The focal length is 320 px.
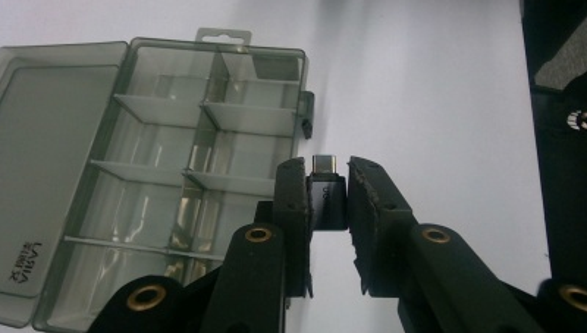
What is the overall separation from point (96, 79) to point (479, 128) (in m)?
0.31

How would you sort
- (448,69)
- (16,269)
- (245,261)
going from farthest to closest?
(448,69), (16,269), (245,261)

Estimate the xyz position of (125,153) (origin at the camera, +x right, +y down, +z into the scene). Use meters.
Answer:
(-0.131, -0.010, 0.250)

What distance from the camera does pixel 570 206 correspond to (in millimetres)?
248

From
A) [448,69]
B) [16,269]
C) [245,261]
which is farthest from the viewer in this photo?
[448,69]

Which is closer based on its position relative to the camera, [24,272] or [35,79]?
[24,272]

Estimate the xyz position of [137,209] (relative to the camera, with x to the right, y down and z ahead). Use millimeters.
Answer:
(-115, 31, 235)

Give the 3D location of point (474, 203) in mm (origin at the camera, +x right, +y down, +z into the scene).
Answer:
(132, 27, 228)

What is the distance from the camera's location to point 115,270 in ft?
0.73

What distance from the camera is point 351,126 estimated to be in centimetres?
25.0

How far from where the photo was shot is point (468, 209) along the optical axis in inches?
8.92

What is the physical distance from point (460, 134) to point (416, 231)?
0.668 ft

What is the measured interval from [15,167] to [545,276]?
394 millimetres

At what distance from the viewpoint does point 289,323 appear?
8.25 inches

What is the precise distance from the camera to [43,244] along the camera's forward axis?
0.22 metres

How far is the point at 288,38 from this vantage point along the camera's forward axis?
27.9cm

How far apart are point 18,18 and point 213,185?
0.860 ft

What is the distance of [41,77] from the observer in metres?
0.27

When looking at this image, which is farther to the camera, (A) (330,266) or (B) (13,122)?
(B) (13,122)

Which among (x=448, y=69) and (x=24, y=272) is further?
(x=448, y=69)

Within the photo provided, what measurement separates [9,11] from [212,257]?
0.31 meters

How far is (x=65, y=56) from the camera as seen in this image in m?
0.27

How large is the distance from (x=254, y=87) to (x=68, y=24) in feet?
0.62
